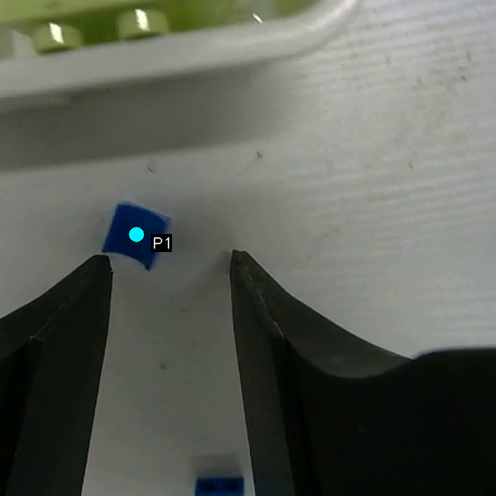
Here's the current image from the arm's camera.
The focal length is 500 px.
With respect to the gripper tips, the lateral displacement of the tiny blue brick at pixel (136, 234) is 0.010 m to the left.
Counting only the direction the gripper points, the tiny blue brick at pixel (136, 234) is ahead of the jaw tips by 0.010 m.
